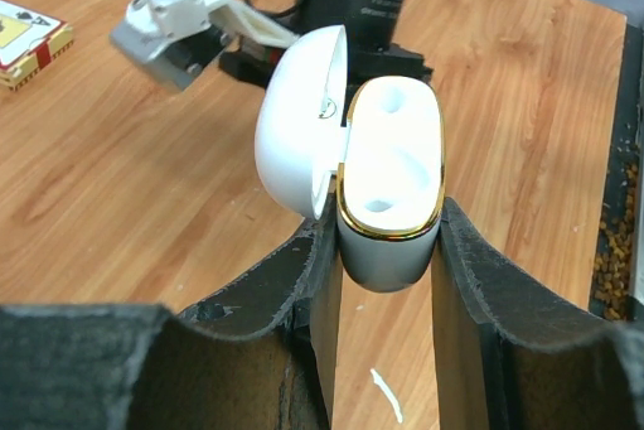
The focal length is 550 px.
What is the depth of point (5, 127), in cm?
37.6
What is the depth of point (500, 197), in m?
0.437
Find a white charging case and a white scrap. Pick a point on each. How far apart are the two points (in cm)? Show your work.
White charging case: at (379, 150), depth ~ 12.0 cm
White scrap: at (376, 377), depth ~ 32.2 cm
Difference across the image ~ 13.8 cm
Depth difference = 32.2 - 12.0 = 20.2 cm
Distance = sqrt(difference across the image**2 + depth difference**2) = sqrt(13.8**2 + 20.2**2) = 24.5 cm
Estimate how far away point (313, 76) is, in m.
0.110
